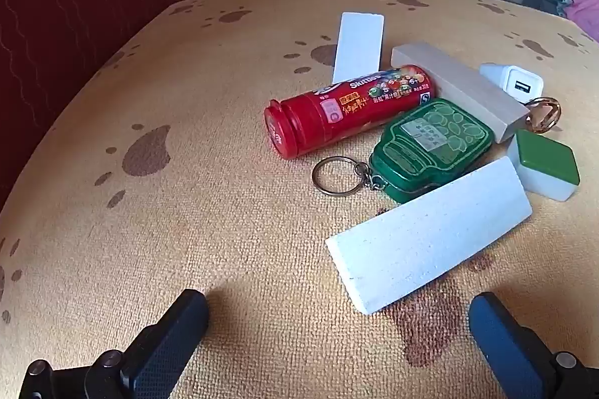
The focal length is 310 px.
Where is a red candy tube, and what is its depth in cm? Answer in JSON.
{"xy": [347, 108], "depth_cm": 14.1}
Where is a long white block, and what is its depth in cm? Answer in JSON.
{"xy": [430, 233], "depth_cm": 10.7}
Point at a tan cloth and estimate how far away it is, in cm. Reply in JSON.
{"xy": [247, 364], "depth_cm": 9.5}
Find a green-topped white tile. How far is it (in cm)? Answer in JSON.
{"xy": [548, 163], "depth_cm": 13.2}
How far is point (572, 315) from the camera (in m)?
0.102
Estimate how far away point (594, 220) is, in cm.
13.2
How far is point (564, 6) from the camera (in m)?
1.013
